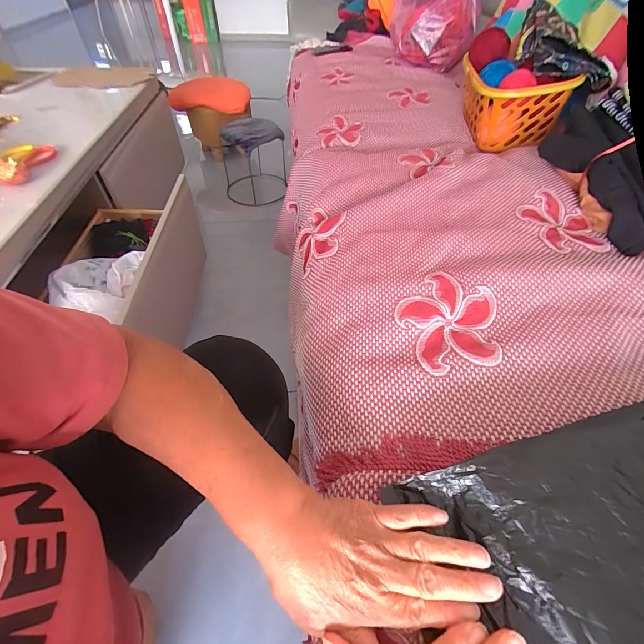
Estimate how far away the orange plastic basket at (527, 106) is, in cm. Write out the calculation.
Edge pixels: (463, 80), (584, 80)
True span ≈ 29.7 cm
Span in the image = 584 - 463 = 121 px
Focal length ≈ 320 px
Distance = focal length * true span / span in the image = 320 * 29.7 / 121 = 78.5 cm
